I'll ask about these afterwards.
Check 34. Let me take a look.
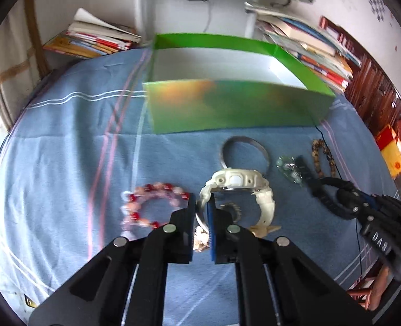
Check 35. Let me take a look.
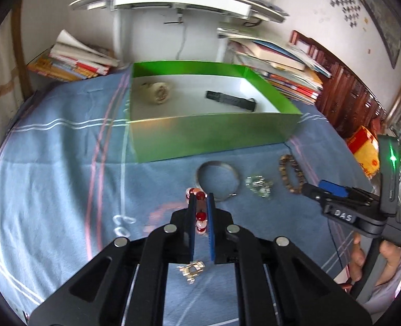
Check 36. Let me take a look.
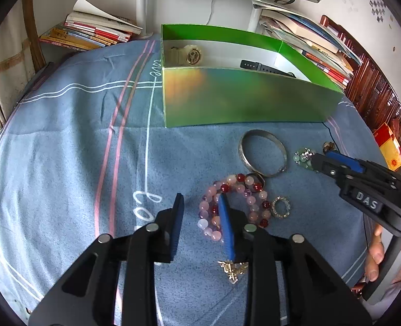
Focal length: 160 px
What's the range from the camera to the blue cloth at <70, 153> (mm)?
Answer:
Around 138 mm
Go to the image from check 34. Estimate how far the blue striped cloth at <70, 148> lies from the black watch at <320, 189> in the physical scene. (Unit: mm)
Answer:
Around 329 mm
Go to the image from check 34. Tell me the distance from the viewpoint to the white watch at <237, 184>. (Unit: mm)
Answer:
Around 113 mm
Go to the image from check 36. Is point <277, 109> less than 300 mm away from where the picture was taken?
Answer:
Yes
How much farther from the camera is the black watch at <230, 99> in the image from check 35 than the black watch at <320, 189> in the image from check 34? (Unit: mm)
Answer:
155 mm
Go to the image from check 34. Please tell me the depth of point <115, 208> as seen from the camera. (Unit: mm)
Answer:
Around 137 mm
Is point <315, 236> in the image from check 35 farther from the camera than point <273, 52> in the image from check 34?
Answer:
No
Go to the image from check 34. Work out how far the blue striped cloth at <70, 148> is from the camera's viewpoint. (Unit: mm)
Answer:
Around 164 mm
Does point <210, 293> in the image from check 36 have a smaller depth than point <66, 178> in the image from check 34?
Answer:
Yes
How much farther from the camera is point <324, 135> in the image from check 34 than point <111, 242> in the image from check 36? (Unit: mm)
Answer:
154 mm
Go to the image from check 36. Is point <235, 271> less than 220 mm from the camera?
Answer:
Yes
